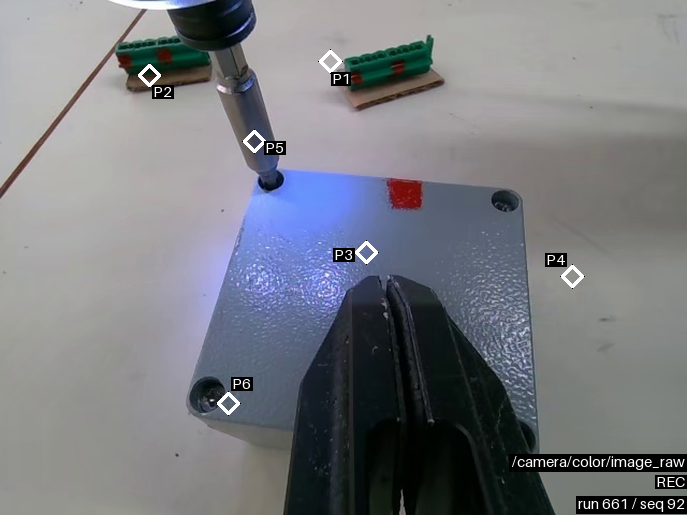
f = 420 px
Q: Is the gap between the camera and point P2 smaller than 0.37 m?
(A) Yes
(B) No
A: (A)
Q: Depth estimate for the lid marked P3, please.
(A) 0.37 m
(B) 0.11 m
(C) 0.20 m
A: (B)
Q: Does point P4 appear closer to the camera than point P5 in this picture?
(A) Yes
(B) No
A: (B)
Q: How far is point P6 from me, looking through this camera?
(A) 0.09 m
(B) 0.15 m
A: (A)
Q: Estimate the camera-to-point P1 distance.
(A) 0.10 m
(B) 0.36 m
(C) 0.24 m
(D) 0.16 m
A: (C)
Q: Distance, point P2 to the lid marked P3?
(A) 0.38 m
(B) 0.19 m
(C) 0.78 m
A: (B)
